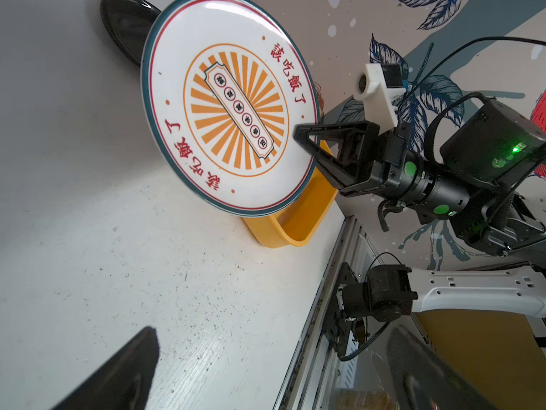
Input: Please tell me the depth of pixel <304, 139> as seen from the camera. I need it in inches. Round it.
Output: 10 in
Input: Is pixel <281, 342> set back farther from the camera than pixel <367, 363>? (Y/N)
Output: N
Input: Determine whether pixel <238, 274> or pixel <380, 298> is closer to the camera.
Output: pixel <238, 274>
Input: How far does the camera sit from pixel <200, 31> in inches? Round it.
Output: 8 in
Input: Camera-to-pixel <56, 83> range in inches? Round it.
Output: 11 in
